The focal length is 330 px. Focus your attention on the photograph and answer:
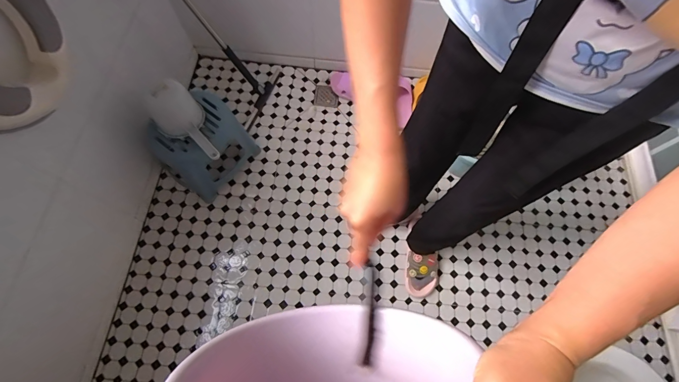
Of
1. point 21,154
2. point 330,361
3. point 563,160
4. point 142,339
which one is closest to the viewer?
point 330,361

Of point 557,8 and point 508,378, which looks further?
point 557,8

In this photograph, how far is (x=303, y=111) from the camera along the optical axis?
1.342 meters

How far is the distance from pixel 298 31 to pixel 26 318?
48.80 inches

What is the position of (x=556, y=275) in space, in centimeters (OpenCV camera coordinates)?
(21.3, 8.3, 32.3)

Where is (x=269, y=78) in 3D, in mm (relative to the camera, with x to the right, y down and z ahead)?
(-294, -469, 1372)

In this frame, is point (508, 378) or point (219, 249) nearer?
point (508, 378)

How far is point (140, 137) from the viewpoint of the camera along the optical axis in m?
1.060

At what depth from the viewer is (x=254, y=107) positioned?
4.270 ft

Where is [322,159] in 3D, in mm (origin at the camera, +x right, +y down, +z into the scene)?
(-20, -35, 369)

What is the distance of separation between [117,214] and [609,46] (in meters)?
1.232

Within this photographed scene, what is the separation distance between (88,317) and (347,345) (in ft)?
3.219

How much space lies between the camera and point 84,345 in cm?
96.7

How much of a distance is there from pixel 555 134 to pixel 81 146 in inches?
40.97

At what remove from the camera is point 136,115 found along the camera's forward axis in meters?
1.016

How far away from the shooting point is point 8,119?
0.601 metres

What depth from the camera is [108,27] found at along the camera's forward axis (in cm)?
92.8

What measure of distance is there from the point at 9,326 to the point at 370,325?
3.048 ft

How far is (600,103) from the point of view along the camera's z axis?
374 mm

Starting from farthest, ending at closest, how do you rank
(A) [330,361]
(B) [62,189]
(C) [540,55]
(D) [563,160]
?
(B) [62,189]
(D) [563,160]
(A) [330,361]
(C) [540,55]

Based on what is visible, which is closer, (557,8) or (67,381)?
(557,8)

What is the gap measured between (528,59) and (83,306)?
4.073ft

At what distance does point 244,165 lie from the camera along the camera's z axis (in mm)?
1181
